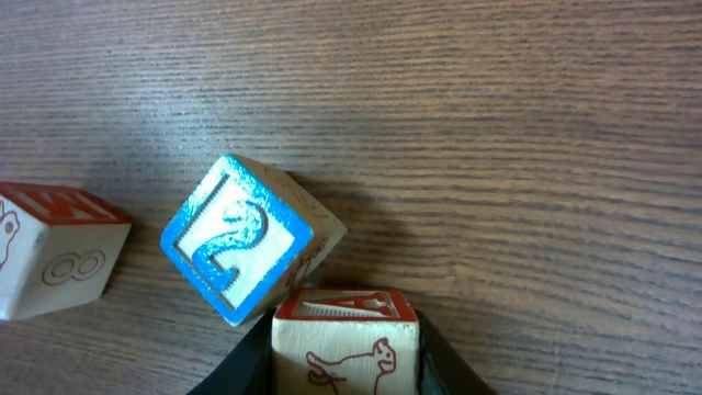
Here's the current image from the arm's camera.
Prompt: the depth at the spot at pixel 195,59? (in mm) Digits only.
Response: 121

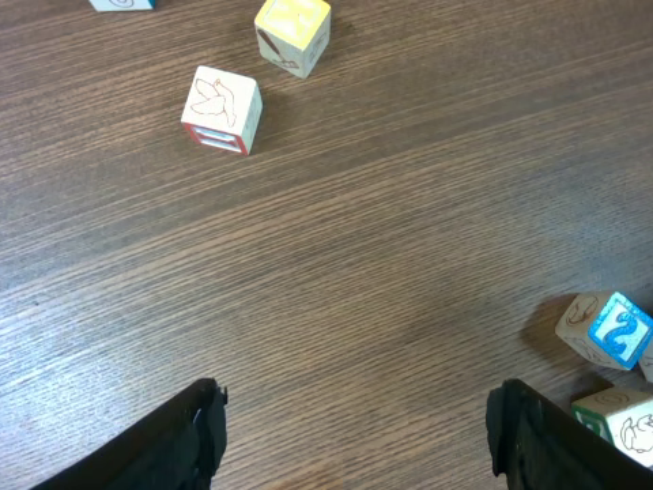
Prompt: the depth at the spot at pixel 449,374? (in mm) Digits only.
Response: 231

